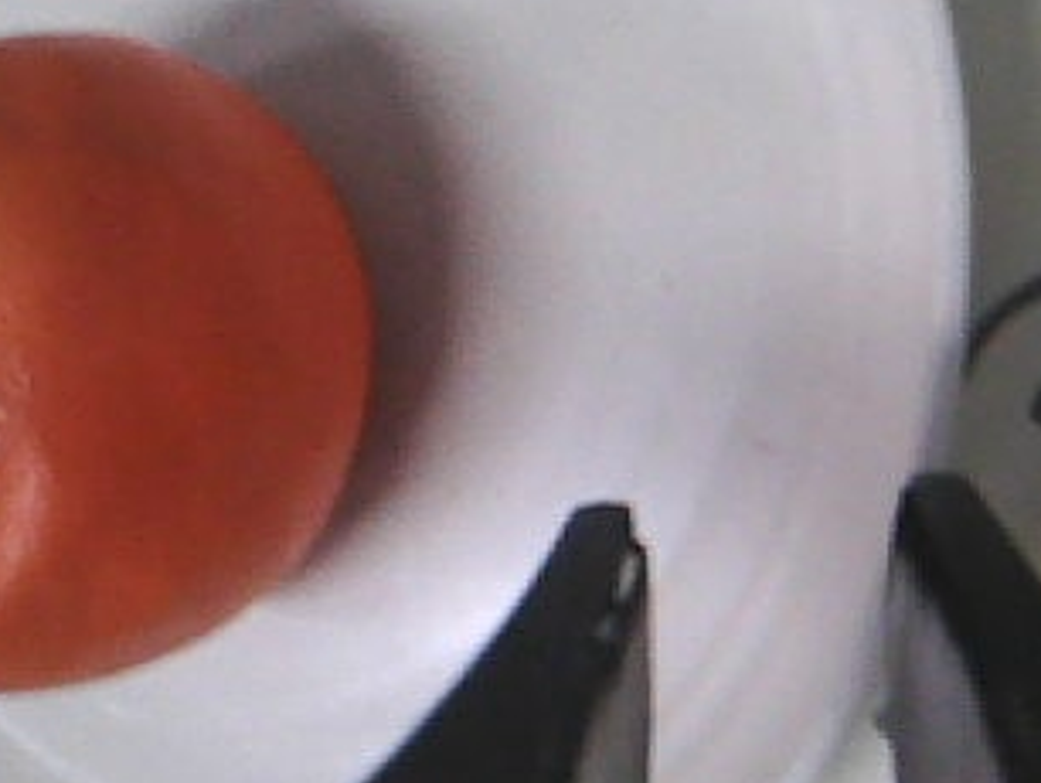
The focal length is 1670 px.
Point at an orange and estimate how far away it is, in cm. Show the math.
Pixel: (25, 304)
Endpoints: (25, 39), (25, 685)
Size in pixels = 685 - 39 = 646 px
Actual size: about 6.4 cm
Distance = focal length * actual size / size in pixels = 1670 * 6.4 / 646 = 16.5 cm
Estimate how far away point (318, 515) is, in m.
0.184
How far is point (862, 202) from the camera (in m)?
0.184
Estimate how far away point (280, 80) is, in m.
0.214
